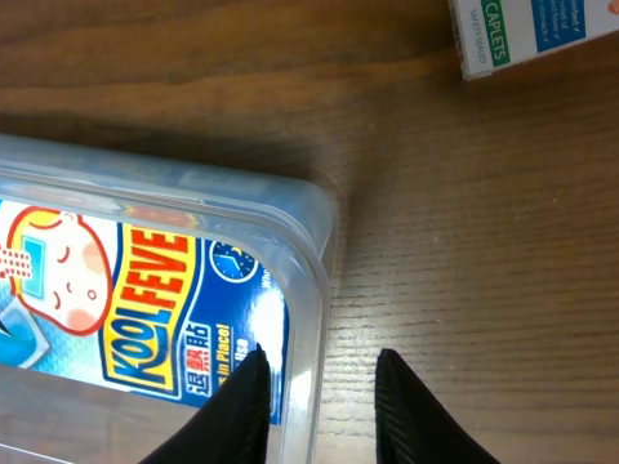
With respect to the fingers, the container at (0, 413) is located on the left.
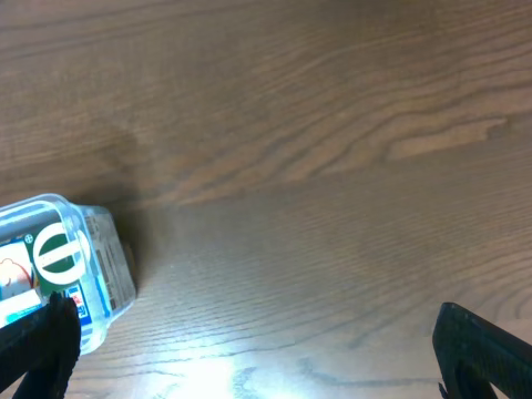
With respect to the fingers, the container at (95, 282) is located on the left.
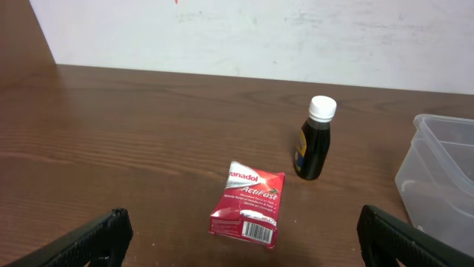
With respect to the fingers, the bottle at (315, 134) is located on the right.
